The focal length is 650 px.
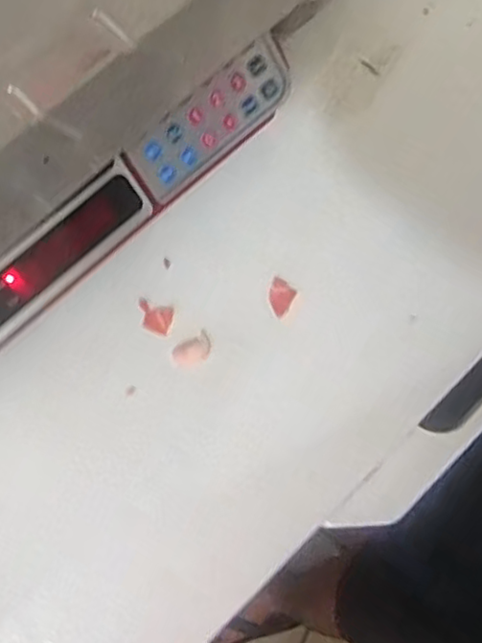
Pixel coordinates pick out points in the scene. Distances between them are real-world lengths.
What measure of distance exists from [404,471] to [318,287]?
0.453 ft

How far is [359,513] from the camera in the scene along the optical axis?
17.56 inches

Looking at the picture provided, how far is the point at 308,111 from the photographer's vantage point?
49.6cm

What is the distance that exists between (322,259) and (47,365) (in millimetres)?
207

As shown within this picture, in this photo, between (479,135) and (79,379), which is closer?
(79,379)

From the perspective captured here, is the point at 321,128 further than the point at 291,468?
Yes

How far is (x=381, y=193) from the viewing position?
497 mm

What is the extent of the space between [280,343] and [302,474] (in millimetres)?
91

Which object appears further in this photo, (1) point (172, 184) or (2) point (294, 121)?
(2) point (294, 121)

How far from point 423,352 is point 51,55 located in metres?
0.312

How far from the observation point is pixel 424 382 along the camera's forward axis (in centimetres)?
46.9

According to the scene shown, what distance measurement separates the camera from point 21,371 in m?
0.419

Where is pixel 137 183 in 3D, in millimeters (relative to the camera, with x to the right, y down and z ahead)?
(-68, -90, 418)

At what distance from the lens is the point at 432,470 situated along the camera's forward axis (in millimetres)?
459

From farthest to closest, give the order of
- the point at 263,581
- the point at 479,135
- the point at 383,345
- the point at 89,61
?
the point at 479,135 > the point at 383,345 > the point at 263,581 > the point at 89,61

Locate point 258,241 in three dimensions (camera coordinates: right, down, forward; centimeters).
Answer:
(1.0, -5.6, 46.7)

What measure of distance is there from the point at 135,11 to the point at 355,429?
307mm

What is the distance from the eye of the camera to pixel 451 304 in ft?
1.580

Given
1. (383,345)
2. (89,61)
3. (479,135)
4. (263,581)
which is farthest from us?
(479,135)

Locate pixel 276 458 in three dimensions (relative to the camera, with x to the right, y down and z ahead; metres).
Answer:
(0.022, 0.093, 0.450)

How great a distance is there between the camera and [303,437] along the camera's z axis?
457 millimetres

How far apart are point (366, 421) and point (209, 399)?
0.110 m

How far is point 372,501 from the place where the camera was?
1.476ft
